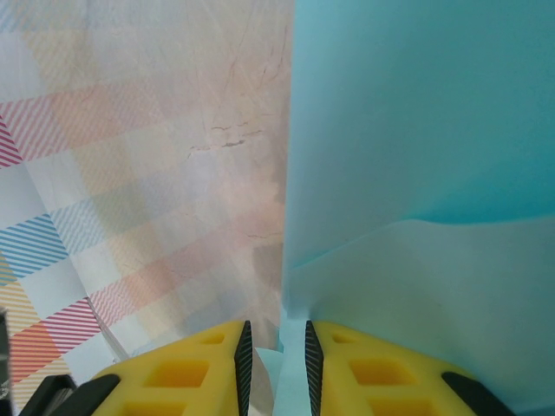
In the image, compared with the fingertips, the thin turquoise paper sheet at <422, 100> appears higher.
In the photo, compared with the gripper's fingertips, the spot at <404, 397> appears lower.
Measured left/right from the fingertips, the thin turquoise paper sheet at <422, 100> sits 2.0cm to the right.
